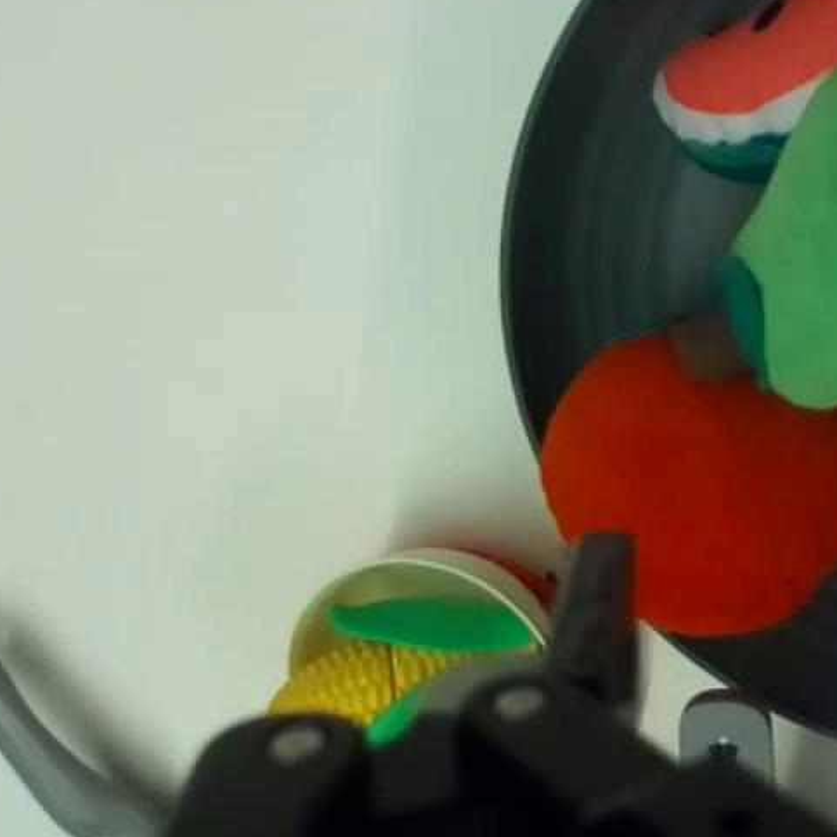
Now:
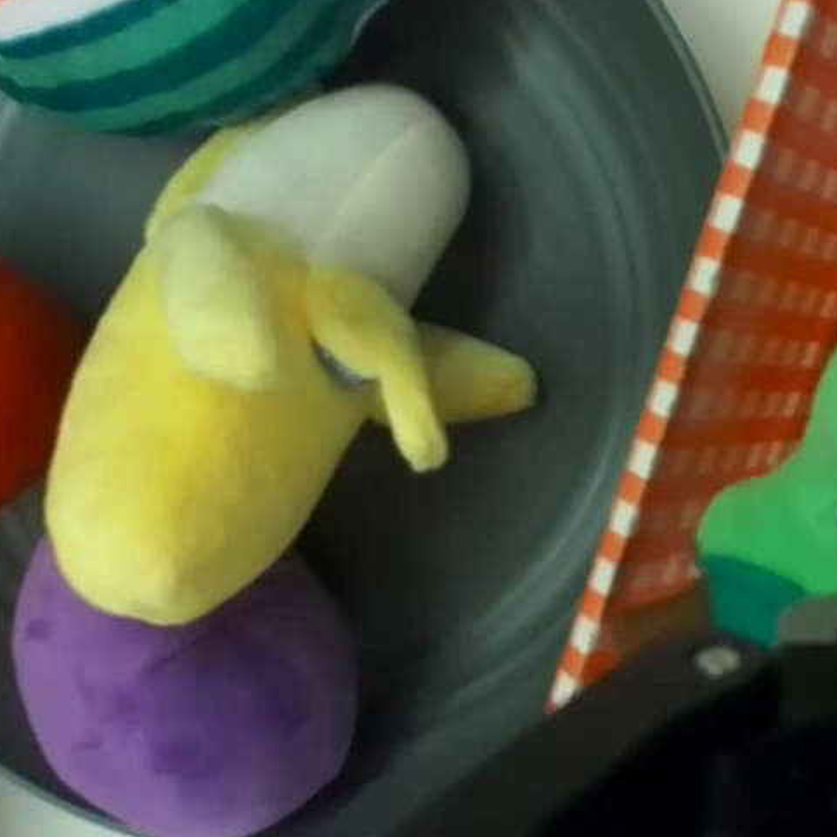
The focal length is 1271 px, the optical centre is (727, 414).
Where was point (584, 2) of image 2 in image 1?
out of view
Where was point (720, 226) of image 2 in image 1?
out of view
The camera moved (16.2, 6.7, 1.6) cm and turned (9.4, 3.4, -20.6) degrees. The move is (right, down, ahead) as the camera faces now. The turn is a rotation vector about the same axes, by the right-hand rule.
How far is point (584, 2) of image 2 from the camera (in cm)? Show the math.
Same point in image 1: out of view, so can't triangulate
Estimated depth ≈ 28.5 cm
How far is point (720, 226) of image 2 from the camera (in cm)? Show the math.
Same point in image 1: out of view, so can't triangulate
Estimated depth ≈ 20.5 cm
